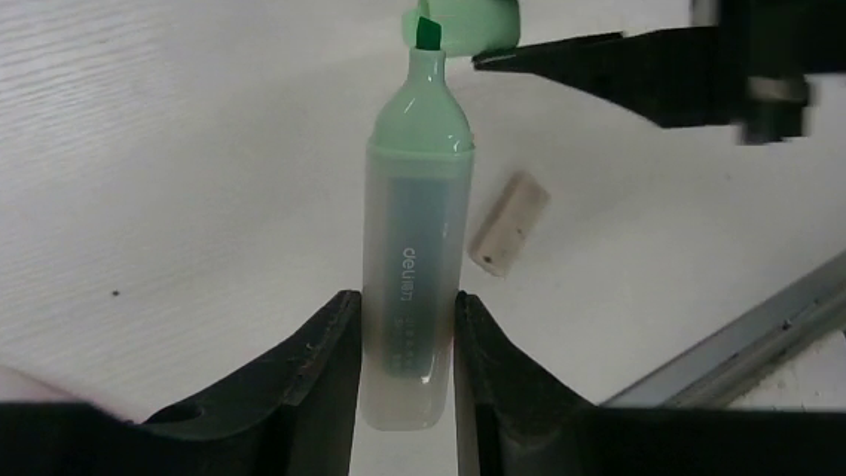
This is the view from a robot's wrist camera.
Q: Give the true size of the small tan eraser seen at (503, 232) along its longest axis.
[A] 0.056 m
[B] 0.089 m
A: [A]
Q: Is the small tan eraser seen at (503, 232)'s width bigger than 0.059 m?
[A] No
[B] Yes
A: [A]
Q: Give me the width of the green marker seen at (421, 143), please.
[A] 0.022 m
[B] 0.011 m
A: [A]
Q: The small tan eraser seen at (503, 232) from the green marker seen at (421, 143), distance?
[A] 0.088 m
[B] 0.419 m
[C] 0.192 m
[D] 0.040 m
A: [C]
